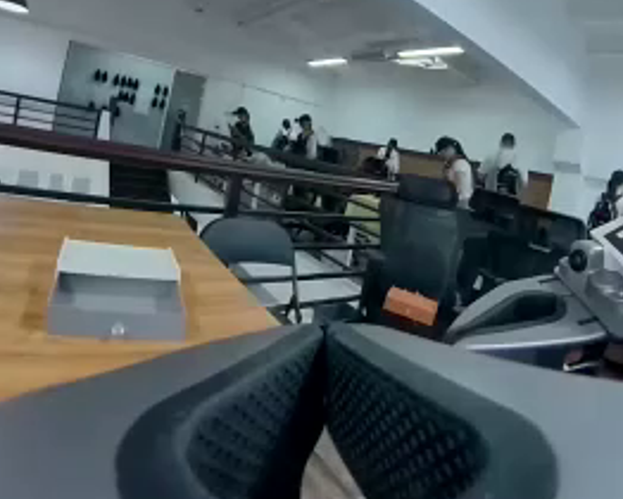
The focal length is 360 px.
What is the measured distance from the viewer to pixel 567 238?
55.02 inches

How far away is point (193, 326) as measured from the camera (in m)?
0.77

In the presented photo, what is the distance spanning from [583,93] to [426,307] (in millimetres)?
4863

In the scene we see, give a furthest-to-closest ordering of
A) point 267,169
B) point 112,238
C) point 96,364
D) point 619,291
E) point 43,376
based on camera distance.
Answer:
1. point 267,169
2. point 112,238
3. point 96,364
4. point 43,376
5. point 619,291

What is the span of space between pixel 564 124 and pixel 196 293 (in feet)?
18.88

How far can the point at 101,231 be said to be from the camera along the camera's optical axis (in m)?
1.07

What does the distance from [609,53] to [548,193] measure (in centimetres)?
245.4

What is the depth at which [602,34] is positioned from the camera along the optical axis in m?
3.60

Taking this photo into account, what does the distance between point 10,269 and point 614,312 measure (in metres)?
1.03

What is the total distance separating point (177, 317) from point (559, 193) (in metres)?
5.91

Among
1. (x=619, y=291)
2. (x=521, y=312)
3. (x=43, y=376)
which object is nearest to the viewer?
(x=619, y=291)

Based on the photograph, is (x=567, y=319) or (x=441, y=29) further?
(x=441, y=29)

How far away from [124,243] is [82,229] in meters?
0.15

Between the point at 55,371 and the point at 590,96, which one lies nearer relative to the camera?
the point at 55,371

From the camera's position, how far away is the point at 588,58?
13.483ft

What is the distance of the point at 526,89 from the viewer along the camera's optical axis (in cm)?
323.3

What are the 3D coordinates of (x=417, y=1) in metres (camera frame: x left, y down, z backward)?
(-0.703, -1.590, -1.904)

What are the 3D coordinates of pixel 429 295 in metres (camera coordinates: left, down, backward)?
(-0.656, 0.277, -2.016)

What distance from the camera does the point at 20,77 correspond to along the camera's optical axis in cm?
523.7

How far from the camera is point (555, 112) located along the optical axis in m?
3.92

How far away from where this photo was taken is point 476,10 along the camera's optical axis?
2.31m

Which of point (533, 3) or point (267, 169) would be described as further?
point (533, 3)

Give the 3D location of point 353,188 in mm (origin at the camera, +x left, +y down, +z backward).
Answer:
(-254, -364, -2163)
